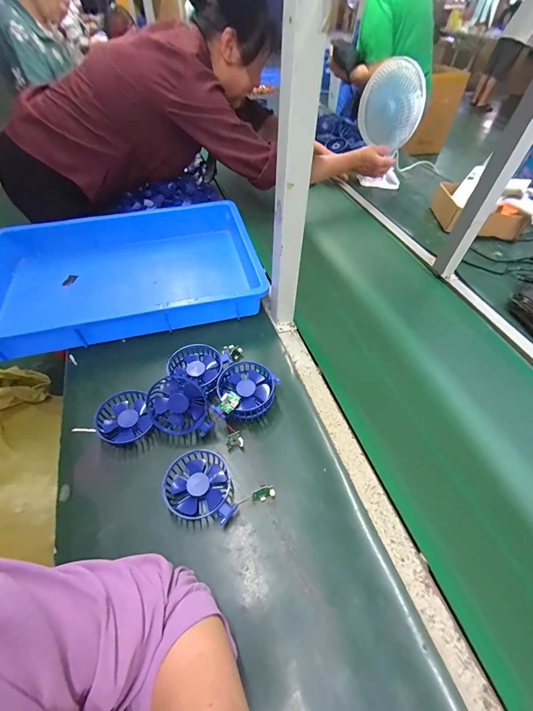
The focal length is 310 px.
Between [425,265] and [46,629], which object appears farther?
[425,265]

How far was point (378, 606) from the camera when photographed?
1.186 ft

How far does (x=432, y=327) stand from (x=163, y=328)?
22.75 inches

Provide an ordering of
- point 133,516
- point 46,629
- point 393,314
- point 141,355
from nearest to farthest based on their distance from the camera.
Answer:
point 46,629 < point 133,516 < point 141,355 < point 393,314

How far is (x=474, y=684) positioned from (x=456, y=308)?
0.632 metres

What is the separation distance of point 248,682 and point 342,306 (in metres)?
0.615

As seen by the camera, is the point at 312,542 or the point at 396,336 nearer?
the point at 312,542

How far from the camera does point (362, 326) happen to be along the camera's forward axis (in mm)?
678

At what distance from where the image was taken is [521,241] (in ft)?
2.926

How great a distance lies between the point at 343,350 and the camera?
648 mm

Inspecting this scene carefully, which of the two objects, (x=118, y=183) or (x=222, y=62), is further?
(x=118, y=183)

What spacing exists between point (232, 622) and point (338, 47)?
188.7 cm

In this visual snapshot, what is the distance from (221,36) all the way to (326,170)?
40.5 cm

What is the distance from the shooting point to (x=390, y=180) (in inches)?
42.74

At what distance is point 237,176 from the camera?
3.637 feet

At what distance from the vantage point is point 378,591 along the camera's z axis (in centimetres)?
36.8

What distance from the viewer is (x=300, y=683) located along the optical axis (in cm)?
33.2

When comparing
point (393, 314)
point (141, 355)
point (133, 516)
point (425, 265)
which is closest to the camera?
point (133, 516)

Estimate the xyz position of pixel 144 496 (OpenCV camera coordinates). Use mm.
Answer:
(-175, 203, 448)

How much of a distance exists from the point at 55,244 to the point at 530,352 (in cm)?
115.4

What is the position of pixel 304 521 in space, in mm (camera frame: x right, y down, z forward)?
(51, 224, 420)

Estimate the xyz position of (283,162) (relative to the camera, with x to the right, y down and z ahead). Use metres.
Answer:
(0.024, -0.267, 0.431)

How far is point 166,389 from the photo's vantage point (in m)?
0.489
